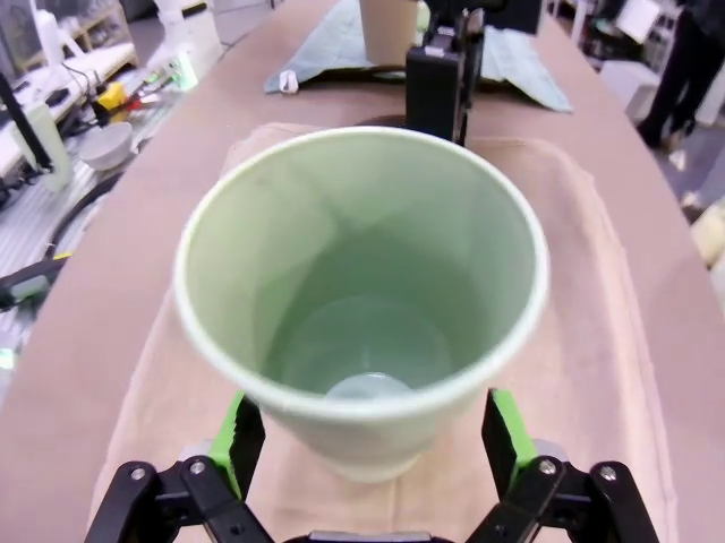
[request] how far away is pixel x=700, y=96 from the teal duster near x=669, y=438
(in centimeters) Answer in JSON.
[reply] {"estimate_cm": null}
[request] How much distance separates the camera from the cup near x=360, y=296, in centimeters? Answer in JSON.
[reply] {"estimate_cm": 16.7}
